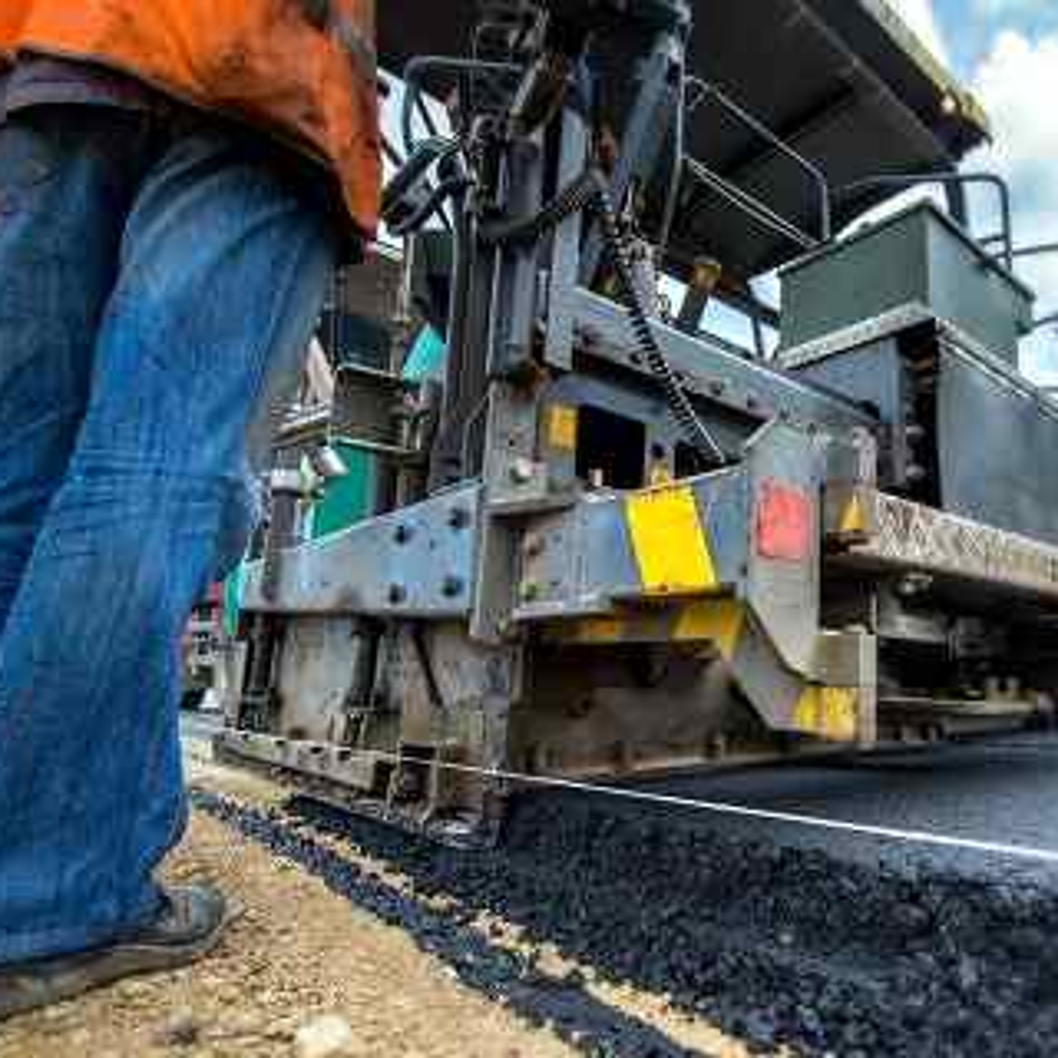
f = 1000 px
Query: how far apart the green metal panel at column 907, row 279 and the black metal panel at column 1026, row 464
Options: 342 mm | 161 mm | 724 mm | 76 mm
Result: 724 mm
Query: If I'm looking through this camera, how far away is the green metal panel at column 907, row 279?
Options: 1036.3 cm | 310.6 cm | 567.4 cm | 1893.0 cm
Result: 310.6 cm
